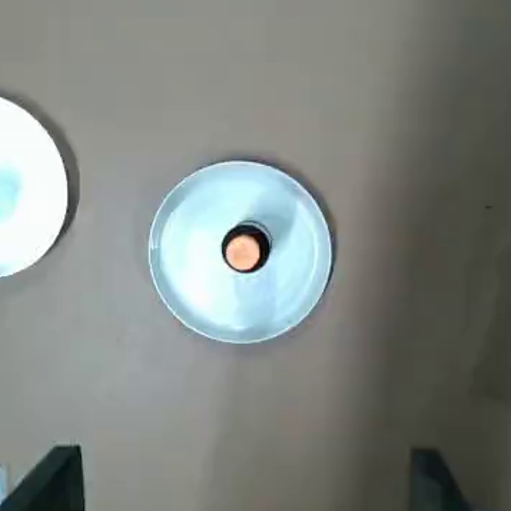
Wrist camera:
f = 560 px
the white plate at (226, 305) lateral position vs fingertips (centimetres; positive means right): -5.3
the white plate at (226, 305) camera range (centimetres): 58.4
